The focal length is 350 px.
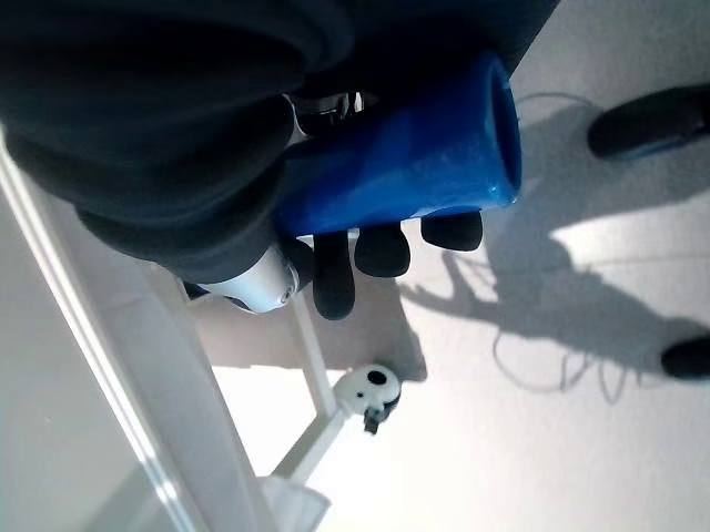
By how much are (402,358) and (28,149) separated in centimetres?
67.1

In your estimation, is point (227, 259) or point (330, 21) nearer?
point (330, 21)

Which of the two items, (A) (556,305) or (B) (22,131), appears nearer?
(B) (22,131)

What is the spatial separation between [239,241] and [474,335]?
0.608m

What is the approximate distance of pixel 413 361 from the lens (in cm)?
67.1

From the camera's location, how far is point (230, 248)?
0.072 meters

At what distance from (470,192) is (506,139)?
1.5 centimetres

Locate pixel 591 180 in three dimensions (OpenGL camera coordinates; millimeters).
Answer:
(351, 142, -483)

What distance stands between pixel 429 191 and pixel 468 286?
53.8cm

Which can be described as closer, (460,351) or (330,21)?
(330,21)

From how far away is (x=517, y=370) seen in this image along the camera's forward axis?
0.603m

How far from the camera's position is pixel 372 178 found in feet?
0.297

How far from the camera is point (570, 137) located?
478mm

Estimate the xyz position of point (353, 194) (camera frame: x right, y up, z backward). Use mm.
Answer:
(4, 24, -97)

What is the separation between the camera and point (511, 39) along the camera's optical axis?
7.2cm

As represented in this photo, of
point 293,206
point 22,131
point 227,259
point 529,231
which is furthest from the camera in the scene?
point 529,231

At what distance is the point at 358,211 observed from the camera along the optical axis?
3.98 inches

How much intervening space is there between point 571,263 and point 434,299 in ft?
0.686

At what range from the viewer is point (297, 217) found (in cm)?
11.2

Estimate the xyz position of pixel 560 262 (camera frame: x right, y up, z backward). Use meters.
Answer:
(0.335, 0.031, -0.527)

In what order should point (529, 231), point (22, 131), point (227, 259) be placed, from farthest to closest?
point (529, 231) > point (227, 259) > point (22, 131)

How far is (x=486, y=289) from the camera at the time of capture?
22.77 inches

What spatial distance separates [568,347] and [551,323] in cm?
4.8
